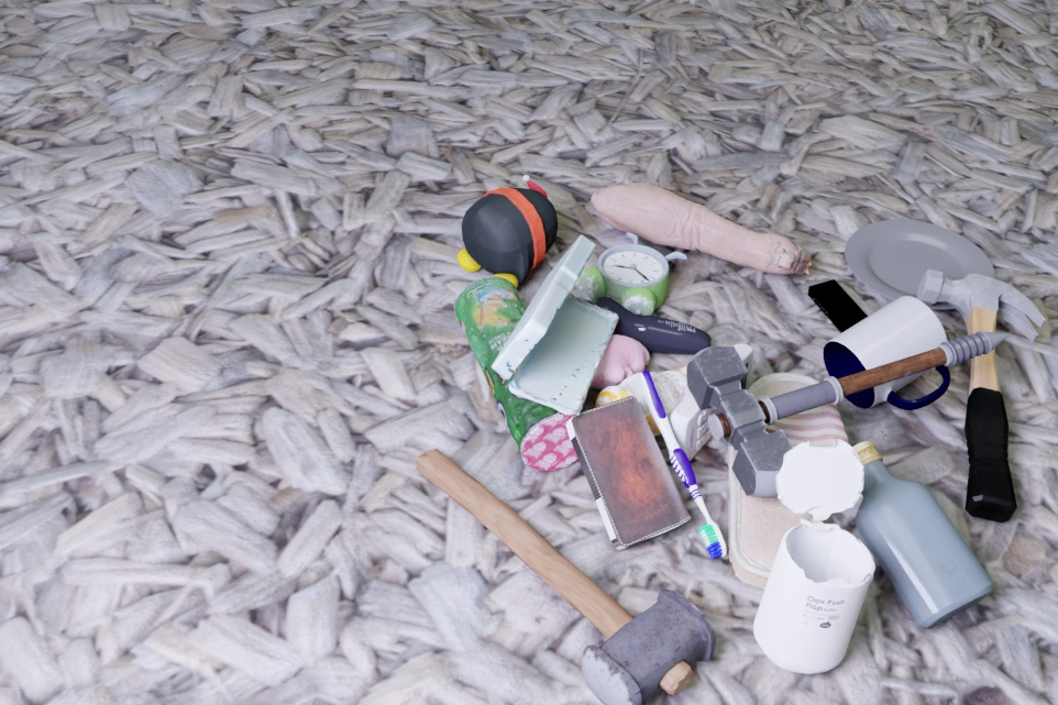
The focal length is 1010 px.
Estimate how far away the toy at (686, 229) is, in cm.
119.1
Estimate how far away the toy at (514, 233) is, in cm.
112.8
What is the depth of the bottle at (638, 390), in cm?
97.0
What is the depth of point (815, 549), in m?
0.751
